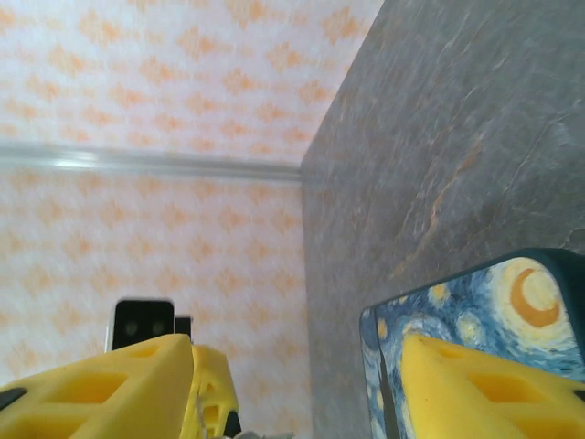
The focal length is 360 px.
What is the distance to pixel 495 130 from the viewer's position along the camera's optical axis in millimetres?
243

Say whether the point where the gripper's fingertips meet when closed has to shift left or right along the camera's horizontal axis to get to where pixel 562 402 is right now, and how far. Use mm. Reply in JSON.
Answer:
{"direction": "right", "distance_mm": 46}

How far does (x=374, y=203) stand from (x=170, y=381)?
37.2cm

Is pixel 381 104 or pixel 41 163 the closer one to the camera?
pixel 381 104

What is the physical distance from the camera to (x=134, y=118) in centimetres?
66.0

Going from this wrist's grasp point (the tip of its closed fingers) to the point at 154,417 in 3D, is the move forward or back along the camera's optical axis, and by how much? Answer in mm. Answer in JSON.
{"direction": "back", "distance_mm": 24}

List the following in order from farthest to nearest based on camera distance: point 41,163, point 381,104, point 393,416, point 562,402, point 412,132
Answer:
point 41,163 → point 381,104 → point 412,132 → point 393,416 → point 562,402

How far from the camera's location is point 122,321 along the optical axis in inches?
9.72

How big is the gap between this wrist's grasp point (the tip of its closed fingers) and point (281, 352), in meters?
0.704

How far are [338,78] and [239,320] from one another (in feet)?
1.682

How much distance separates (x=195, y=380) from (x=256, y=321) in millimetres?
607

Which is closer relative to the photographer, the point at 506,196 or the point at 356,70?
the point at 506,196

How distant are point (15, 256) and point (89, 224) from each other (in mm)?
142

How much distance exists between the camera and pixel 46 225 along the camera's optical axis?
72.6 centimetres

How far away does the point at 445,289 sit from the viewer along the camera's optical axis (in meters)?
0.172

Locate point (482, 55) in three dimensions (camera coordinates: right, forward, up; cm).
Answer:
(13.6, 25.9, 11.8)

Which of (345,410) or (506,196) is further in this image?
(345,410)

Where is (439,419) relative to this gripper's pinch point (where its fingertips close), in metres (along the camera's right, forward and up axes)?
(0.027, -0.026, -0.003)

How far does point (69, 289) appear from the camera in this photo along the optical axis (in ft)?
2.300

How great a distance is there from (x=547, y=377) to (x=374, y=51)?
447 mm

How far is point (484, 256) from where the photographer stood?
24.9 centimetres

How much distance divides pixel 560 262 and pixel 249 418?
2.364 feet

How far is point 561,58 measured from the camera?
0.649 ft

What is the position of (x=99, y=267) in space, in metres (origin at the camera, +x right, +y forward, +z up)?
(-0.402, 0.725, -0.104)

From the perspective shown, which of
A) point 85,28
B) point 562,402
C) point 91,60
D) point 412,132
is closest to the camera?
point 562,402

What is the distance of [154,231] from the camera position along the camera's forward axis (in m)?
0.770

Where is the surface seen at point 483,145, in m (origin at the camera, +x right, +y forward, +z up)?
(0.134, 0.255, 0.051)
